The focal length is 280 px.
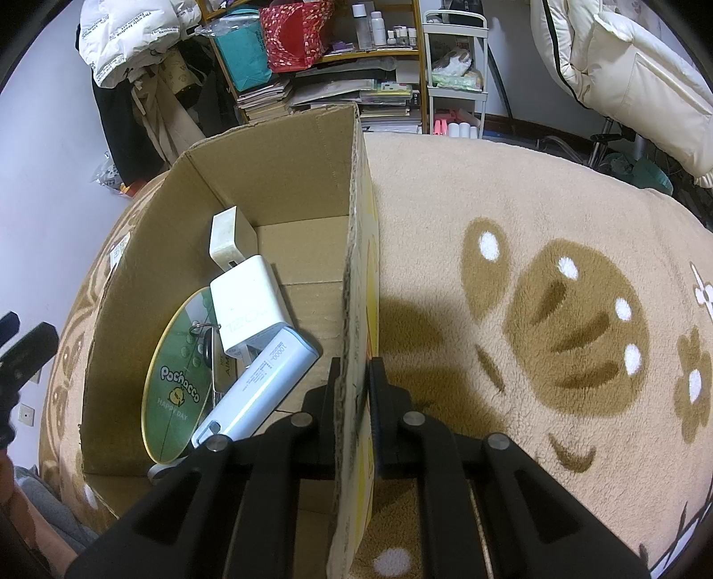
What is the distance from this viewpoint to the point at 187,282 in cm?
18.5

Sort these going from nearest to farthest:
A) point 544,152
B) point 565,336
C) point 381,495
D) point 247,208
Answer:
point 381,495
point 565,336
point 247,208
point 544,152

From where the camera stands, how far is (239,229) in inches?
8.12

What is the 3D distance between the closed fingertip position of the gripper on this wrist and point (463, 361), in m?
0.082

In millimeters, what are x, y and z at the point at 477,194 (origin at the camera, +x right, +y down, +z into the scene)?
(121, -101, 243)

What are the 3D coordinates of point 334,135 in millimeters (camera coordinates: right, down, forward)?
(-15, -110, 167)

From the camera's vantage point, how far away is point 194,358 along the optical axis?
0.558 ft

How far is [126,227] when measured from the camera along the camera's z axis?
369mm

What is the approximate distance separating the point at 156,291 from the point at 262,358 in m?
0.090

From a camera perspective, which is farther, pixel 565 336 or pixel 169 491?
pixel 565 336

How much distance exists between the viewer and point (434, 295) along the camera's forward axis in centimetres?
19.8

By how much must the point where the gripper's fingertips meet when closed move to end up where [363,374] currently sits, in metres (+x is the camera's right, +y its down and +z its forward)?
(0.002, -0.006, -0.027)

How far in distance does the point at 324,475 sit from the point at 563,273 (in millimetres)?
230

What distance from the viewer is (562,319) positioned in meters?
0.168

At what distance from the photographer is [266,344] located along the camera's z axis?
0.186 metres

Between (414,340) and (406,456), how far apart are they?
12.0 cm

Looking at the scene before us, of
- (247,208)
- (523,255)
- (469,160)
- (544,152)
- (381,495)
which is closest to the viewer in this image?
(381,495)

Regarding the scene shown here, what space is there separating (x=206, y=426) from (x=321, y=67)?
40.22 inches

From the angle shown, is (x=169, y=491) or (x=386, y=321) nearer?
(x=169, y=491)

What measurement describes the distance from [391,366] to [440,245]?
0.355ft

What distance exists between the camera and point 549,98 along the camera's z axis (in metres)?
0.734

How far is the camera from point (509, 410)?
0.149m

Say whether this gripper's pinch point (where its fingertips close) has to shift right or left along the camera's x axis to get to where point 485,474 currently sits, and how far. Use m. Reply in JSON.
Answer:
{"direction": "right", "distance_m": 0.035}

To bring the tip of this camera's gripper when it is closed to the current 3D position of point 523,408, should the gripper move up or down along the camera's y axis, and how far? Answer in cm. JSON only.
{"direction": "down", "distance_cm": 3.9}

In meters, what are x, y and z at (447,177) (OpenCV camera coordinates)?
(0.095, -0.124, 0.261)

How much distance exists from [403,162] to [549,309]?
219 millimetres

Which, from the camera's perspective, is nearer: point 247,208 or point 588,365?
point 588,365
